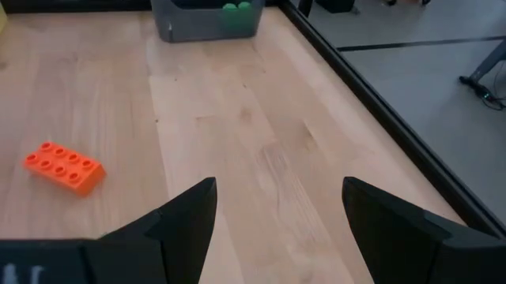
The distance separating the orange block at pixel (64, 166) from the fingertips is 227 mm.
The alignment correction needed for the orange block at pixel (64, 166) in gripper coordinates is 188 mm left and 46 mm down.
